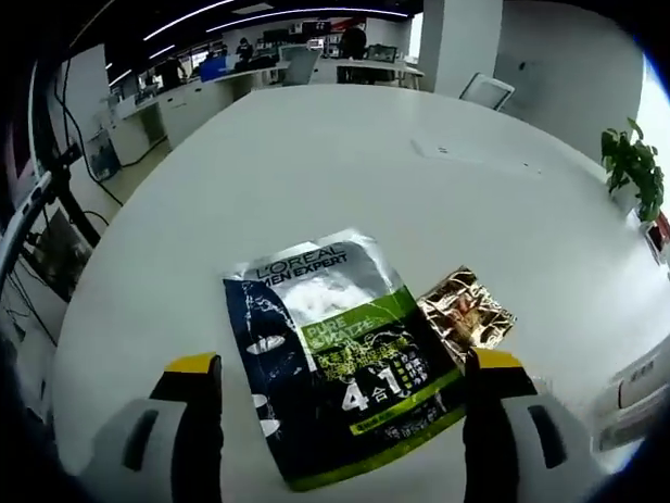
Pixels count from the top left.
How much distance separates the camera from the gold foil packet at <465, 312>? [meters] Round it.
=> 0.14 m from the camera.
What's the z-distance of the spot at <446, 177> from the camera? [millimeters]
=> That's 248 mm.
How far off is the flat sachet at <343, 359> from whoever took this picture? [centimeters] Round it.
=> 12 cm or so.
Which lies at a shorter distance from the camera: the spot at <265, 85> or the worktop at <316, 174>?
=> I'd say the worktop at <316, 174>.
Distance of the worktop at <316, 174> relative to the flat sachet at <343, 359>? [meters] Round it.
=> 0.20 m or so.
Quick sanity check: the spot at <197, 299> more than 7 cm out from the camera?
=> yes
